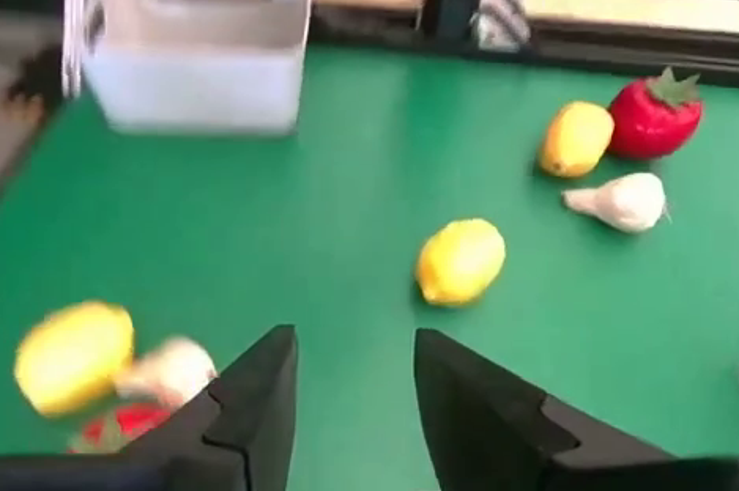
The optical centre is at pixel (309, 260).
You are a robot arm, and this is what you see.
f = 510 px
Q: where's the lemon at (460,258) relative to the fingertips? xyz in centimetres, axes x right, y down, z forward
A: (8.7, -2.1, 22.6)
